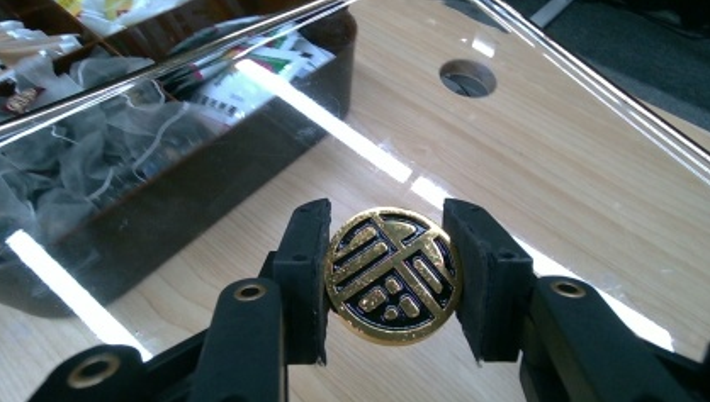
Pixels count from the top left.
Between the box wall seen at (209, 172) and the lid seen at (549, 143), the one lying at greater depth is the lid.
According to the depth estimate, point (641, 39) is 1516 millimeters from the camera.
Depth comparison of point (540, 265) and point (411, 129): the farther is point (411, 129).
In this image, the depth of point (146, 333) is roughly 191 millimeters.
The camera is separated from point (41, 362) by 181 millimeters.
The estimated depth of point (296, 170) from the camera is 253 millimeters.
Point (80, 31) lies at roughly 242 millimeters from the camera.
